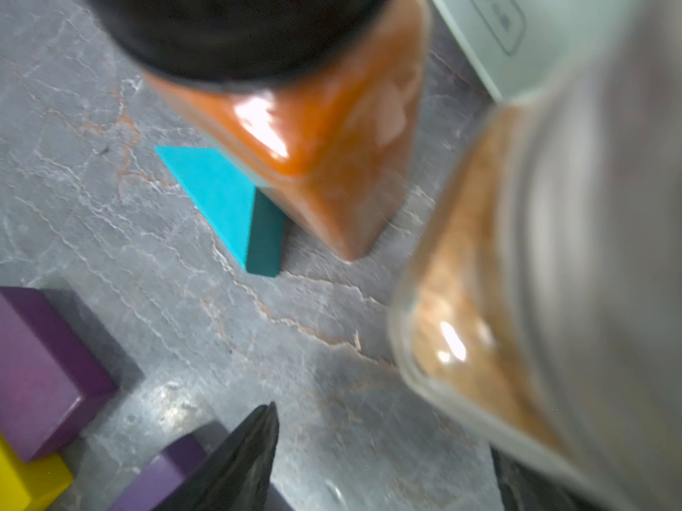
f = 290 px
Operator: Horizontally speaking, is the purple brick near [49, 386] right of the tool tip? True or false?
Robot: False
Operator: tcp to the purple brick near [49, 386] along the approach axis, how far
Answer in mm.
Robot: 11 mm
